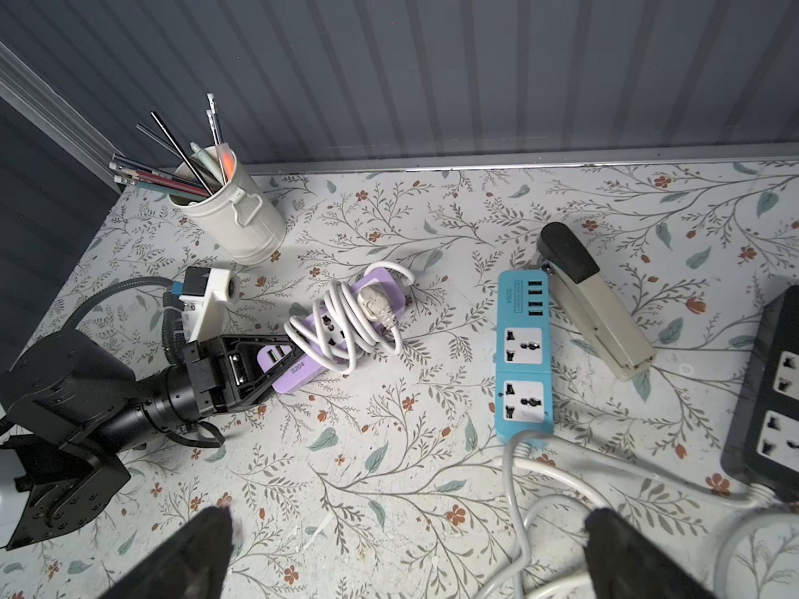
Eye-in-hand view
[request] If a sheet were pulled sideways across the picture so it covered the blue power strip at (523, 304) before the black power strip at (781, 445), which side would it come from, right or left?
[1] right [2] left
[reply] 2
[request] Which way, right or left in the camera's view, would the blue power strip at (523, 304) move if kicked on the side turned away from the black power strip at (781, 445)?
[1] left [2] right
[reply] 2
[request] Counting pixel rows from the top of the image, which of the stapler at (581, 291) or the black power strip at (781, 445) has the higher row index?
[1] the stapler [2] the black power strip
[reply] 2
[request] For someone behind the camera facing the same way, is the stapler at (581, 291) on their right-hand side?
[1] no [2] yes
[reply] 2
